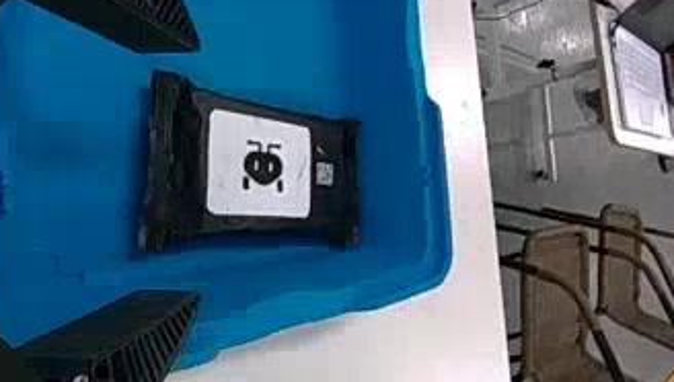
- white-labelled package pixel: (259, 167)
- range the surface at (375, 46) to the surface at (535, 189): 6.7ft.
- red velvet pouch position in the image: Can't see any red velvet pouch.
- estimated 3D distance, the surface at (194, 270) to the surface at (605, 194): 10.0ft.
